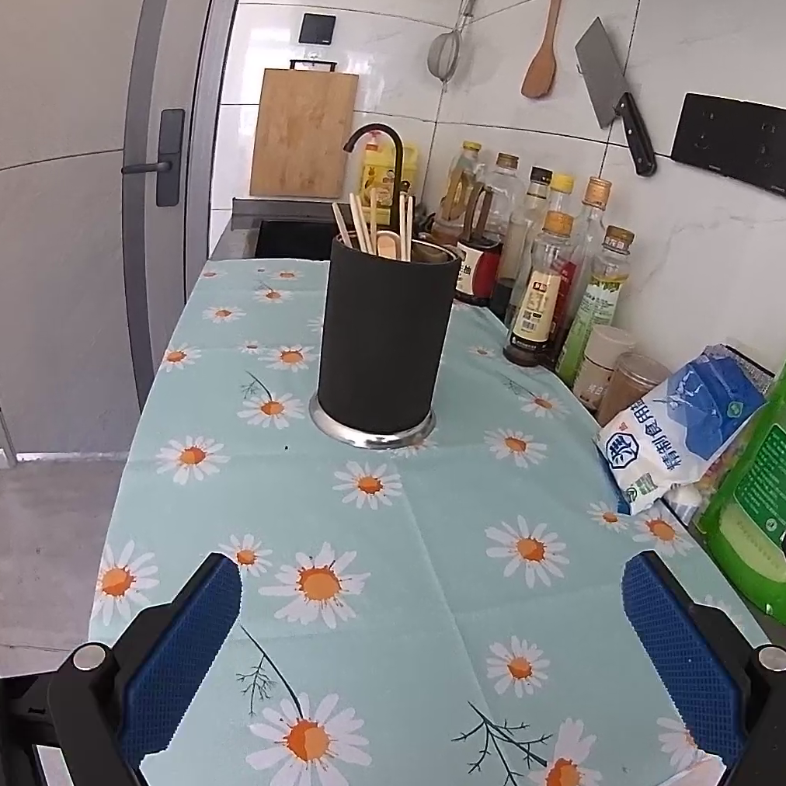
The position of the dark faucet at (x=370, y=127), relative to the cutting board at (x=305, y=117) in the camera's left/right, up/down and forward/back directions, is 18.6 cm to the right, 11.2 cm down and 8.0 cm back.
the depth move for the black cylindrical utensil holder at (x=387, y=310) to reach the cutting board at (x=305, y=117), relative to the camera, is farther
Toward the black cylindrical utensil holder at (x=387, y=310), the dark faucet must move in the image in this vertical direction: down.
